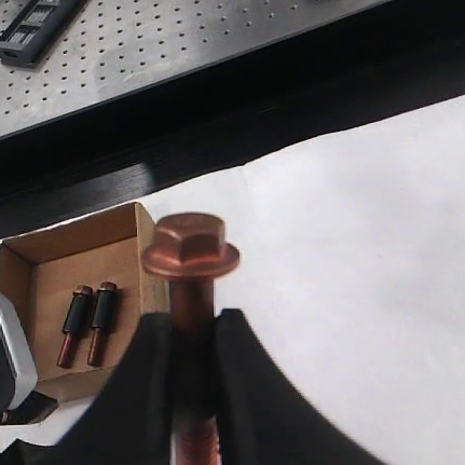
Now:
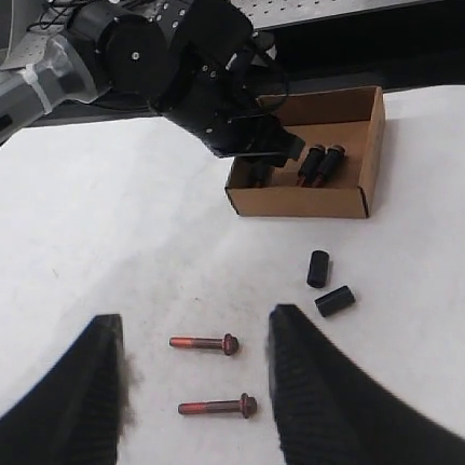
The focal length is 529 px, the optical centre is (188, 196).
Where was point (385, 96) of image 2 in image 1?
[148, 200]
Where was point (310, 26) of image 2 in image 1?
[44, 129]
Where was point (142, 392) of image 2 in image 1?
out of view
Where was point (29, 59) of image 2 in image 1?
out of view
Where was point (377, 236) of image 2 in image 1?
hidden
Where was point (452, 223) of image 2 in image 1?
hidden
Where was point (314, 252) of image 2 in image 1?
hidden
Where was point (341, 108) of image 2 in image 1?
[104, 230]
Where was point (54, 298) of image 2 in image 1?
out of view
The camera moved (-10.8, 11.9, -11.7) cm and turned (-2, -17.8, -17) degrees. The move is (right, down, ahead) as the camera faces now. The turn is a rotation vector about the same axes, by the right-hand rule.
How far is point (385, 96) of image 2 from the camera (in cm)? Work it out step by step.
Match in image 1: (148, 200)
Lens distortion: small
Corrected for the turn = (148, 200) rotated by (2, 17.8, 17) degrees = (316, 194)
Shift in y = 194 - 96 = 98 px
Pixels from centre = 194 - 196 = -2 px
Depth = (focal length · move down - pixels from centre · move ahead) / shift = (529 · 11.9 - (-2) · (-11.7)) / 98 = (6295.1 - 23.4) / 98 = 6271.7 / 98 = 64.0 cm
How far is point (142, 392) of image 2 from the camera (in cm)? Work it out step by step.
Match in image 1: out of view, so can't triangulate
Depth by eye ≈ 51.7 cm
